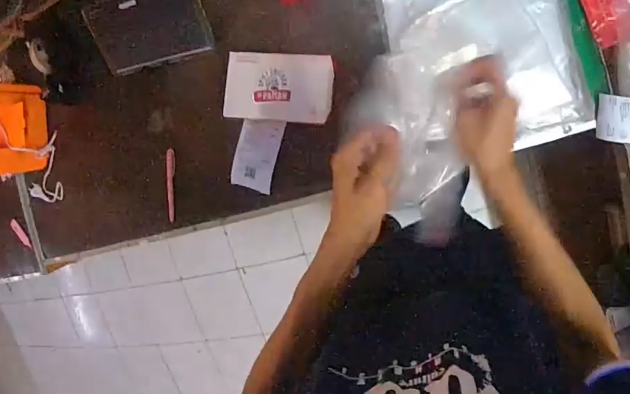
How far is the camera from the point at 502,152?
396mm

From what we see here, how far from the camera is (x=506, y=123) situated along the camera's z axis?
39.3 centimetres

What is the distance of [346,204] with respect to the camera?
15.69 inches

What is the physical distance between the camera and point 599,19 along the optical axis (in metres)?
0.558

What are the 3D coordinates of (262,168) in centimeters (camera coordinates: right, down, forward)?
(-9.0, -4.7, 72.5)

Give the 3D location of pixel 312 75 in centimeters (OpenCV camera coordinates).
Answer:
(-0.7, -19.0, 65.0)

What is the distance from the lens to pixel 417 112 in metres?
0.427

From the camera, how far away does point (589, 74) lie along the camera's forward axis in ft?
1.942

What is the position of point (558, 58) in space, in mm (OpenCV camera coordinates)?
(394, -223, 583)

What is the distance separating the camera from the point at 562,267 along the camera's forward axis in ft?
1.231

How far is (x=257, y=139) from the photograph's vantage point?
72.5cm

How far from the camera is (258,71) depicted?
65.7 cm
